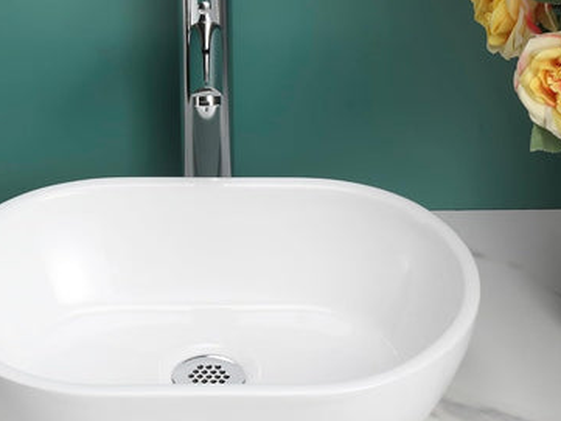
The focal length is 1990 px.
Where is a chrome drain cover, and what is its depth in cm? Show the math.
Location: (209, 372)
Endpoints: (173, 372), (244, 373)
Size in pixels = √((244 − 173)² + (373 − 372)²) = 71 px
Actual size ≈ 6.0 cm
Distance from the camera = focal length × actual size ÷ size in pixels = 1990 × 6.0 ÷ 71 = 168.2 cm
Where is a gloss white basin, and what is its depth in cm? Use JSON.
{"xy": [204, 291], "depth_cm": 172.6}
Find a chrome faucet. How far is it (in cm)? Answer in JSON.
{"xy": [204, 53], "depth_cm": 165.9}
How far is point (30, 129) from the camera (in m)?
1.81
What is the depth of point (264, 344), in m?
1.68
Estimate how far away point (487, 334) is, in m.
1.69
